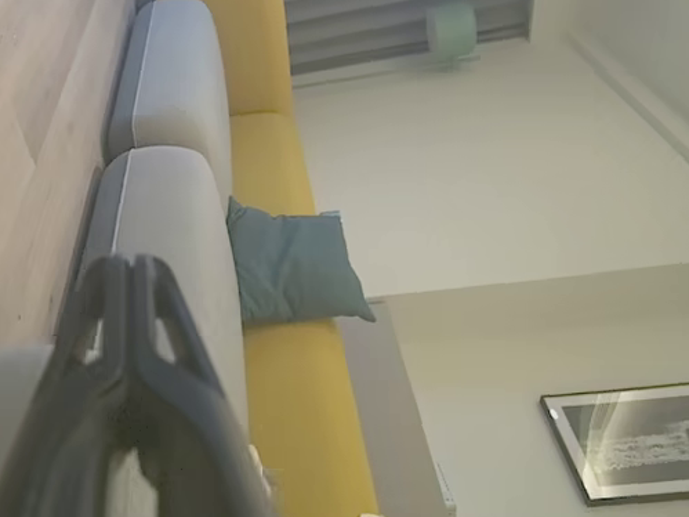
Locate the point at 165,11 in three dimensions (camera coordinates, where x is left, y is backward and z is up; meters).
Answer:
(0.696, -2.576, 0.989)

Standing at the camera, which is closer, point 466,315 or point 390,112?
point 466,315

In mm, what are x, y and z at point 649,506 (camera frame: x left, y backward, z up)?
(-933, -2542, -779)

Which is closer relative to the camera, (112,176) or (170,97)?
(112,176)

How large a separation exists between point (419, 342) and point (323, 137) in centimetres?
120.5

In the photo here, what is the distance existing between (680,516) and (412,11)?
278.1 cm

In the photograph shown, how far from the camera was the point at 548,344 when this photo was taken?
3.020 metres

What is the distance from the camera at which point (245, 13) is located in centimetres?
293.6

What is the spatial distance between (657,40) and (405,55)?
4.149ft

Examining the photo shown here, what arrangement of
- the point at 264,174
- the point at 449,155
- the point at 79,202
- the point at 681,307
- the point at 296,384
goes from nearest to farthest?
1. the point at 79,202
2. the point at 296,384
3. the point at 264,174
4. the point at 681,307
5. the point at 449,155

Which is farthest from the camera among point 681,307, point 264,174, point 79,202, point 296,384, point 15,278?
point 681,307

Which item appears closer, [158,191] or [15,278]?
[15,278]

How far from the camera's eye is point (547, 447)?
2.683 metres

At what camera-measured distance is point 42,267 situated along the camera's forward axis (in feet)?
4.364

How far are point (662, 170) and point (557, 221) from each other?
0.601 meters

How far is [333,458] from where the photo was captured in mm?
1773

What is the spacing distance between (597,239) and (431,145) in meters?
0.882

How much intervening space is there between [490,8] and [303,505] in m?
3.350

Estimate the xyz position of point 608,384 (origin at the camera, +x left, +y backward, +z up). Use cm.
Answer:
(-93.2, -289.0, -45.5)

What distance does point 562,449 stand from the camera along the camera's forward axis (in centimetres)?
267.8

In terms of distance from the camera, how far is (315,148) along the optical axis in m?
3.518

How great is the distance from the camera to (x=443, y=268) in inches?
114.09

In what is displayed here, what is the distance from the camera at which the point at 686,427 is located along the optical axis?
2760 millimetres
